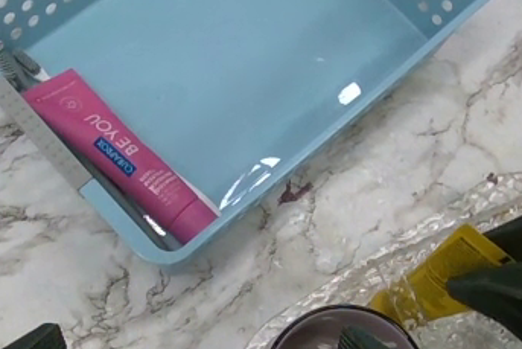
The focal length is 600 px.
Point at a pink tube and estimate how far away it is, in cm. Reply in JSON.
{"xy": [67, 104], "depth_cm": 38.4}
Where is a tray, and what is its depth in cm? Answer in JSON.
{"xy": [241, 20], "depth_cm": 43.9}
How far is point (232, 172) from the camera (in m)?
0.410
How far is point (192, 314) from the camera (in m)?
0.390
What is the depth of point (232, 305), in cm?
39.4
